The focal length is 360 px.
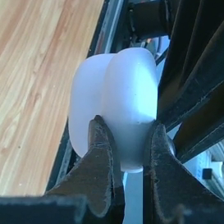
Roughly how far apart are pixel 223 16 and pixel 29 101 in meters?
0.281

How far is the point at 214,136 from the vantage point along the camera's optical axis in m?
0.152

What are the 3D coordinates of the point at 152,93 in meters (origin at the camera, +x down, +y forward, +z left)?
(-0.008, 0.142, -0.016)

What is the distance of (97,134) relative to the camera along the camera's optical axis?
0.416ft

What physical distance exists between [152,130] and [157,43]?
58.0 cm

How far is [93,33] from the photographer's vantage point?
507 mm

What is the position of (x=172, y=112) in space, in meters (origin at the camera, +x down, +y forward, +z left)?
(0.000, 0.152, -0.026)

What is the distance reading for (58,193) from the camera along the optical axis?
8.0 cm

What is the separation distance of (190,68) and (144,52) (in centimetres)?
2.1

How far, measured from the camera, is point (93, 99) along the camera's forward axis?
15.5 cm

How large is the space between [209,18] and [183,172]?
7.8 cm

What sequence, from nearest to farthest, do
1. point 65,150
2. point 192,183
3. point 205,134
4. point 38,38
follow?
point 192,183 < point 205,134 < point 38,38 < point 65,150

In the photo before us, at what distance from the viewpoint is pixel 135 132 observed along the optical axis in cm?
13.2

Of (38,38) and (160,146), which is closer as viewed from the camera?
(160,146)

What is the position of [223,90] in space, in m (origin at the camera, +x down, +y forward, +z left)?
(-0.009, 0.143, -0.046)

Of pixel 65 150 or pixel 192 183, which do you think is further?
pixel 65 150

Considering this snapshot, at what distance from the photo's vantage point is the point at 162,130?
0.130m

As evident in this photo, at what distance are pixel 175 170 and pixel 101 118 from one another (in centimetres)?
5.4

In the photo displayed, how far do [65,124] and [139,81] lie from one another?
0.310 m

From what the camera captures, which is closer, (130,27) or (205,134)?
(205,134)

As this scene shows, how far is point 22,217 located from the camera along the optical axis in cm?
3.5

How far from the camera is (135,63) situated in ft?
0.463

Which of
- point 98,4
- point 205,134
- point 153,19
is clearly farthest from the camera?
point 153,19
